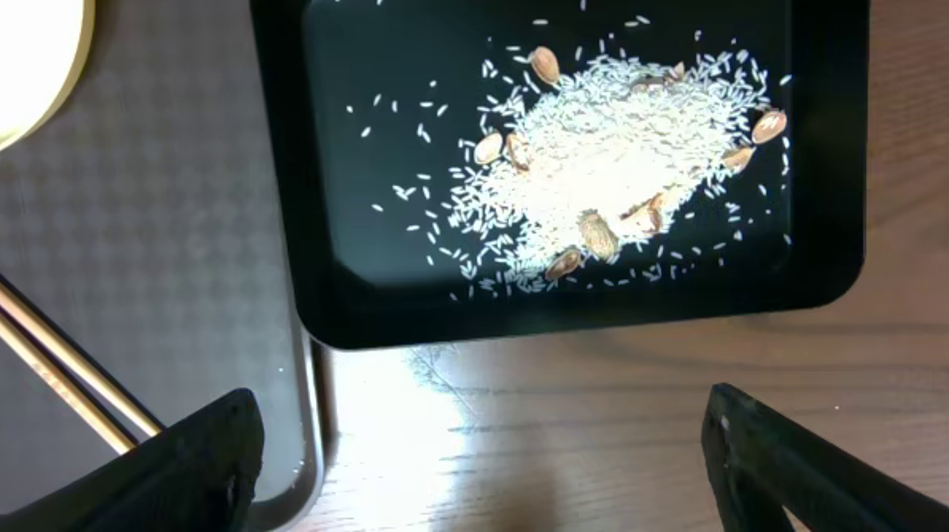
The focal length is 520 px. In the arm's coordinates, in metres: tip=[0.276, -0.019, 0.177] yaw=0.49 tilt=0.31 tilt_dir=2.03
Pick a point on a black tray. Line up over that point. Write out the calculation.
Black tray: at (347, 48)
Spot straight below the gripper: (470, 268)
Error right in the image ≈ -0.064 m
Error up in the image ≈ 0.114 m
Image right, in the arm's axes = (cos(yaw), sin(yaw)) = (cos(0.49), sin(0.49)) = (0.882, 0.471)
Image up, in the arm's axes = (-sin(yaw), cos(yaw)) = (-0.471, 0.882)
Move = error right × image right + error up × image up = -0.064 × (0.882, 0.471) + 0.114 × (-0.471, 0.882) = (-0.110, 0.070) m
New position = tip + move = (0.276, -0.019) + (-0.110, 0.070) = (0.166, 0.051) m
Distance to move = √((-0.110)² + 0.070²) = 0.130 m
Already lined up (within 0.02 m)? 0.130 ≥ 0.02, so no
